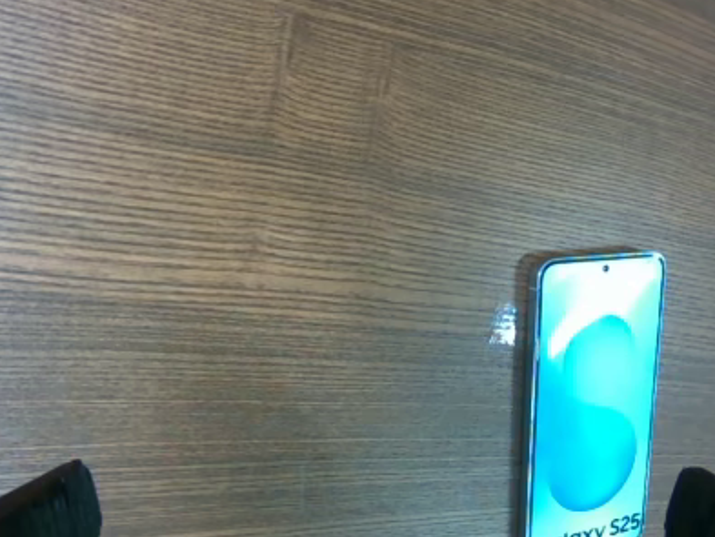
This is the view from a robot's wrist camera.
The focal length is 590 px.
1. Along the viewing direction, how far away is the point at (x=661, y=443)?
11.3 inches
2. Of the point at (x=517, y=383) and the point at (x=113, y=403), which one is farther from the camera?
The point at (x=517, y=383)
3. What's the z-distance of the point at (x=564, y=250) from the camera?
9.9 inches
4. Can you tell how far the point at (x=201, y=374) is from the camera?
8.1 inches
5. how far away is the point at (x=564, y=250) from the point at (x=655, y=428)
4.4 inches
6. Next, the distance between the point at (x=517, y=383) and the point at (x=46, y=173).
7.6 inches
